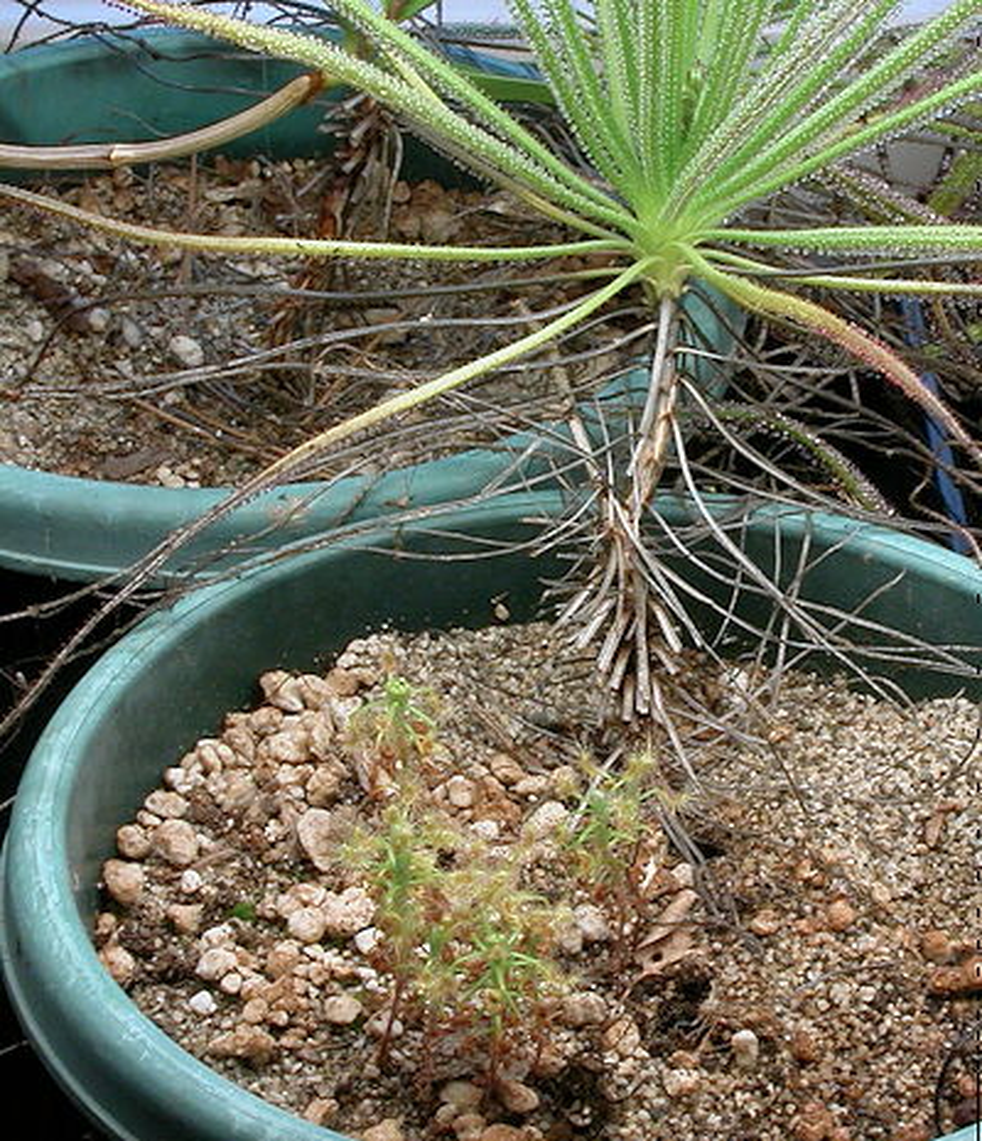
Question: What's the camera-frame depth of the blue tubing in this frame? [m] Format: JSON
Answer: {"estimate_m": 1.011}

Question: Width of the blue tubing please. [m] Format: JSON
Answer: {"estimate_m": 0.006}

